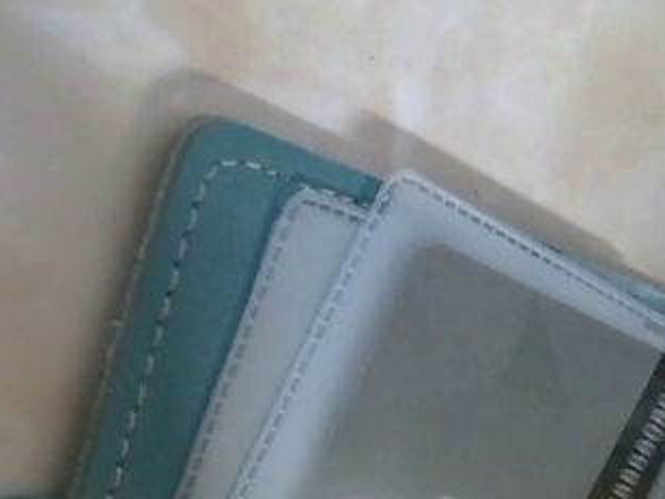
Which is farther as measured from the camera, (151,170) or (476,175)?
(476,175)

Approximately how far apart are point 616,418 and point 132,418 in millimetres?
78

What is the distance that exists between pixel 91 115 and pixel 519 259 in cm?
5.7

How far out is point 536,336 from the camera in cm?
11.4

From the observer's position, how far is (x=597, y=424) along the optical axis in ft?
0.416

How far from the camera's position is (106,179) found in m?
0.079

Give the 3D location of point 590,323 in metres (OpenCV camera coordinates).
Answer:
(0.034, 0.010, 0.121)

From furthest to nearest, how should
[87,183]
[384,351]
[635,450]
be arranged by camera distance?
[635,450]
[384,351]
[87,183]

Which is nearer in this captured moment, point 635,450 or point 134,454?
point 134,454

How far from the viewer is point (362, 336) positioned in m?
0.096

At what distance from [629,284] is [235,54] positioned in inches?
3.04

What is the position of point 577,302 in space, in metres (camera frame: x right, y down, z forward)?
(0.032, 0.007, 0.119)

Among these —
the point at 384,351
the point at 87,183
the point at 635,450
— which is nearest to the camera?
the point at 87,183

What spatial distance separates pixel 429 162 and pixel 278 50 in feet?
0.084

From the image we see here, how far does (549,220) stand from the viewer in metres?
0.121

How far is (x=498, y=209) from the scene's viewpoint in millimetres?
114

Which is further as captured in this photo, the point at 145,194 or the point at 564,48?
the point at 564,48

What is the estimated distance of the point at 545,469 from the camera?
4.75 inches

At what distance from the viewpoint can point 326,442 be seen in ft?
0.315

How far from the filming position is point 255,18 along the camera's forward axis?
8.6 centimetres

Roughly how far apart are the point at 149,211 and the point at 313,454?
34 mm

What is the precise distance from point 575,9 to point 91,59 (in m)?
0.066

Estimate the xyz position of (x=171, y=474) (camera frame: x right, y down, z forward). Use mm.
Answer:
(-17, 23, 85)
